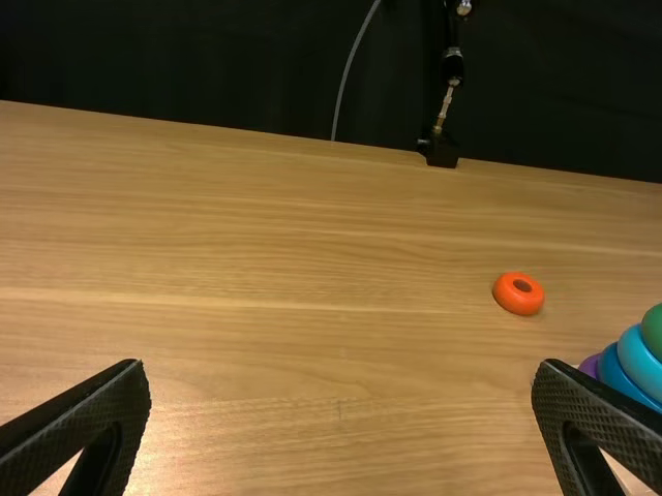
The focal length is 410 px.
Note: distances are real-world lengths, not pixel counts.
Q: The spot at column 321, row 344 and the spot at column 109, row 88: distance?
A: The real-world distance between the spot at column 321, row 344 and the spot at column 109, row 88 is approximately 570mm.
Q: Could you figure out which of the spot at column 109, row 88 and the spot at column 321, row 344 is farther away?
A: Of the spot at column 109, row 88 and the spot at column 321, row 344, the one sitting further away is the spot at column 109, row 88.
Q: Work out how far the spot at column 163, row 68 is from the camera's viewpoint.
A: The distance between the lens and the spot at column 163, row 68 is 612mm.
Q: Report the point-to-point distance between the spot at column 74, row 98 and the spot at column 163, row 68.
A: The real-world distance between the spot at column 74, row 98 and the spot at column 163, row 68 is approximately 152mm.
Q: What is the depth value of the spot at column 367, row 125?
A: Along the camera's viewing axis, the spot at column 367, row 125 is 690mm out.
Q: I need the actual distance from the spot at column 367, row 125 to the spot at column 458, row 380, not the on-screen one.
A: The direct distance between the spot at column 367, row 125 and the spot at column 458, row 380 works out to 506mm.
Q: Identify the one closer to the camera: the spot at column 366, row 120 or the spot at column 458, row 380.
A: Of the spot at column 366, row 120 and the spot at column 458, row 380, nearest the camera position is the spot at column 458, row 380.
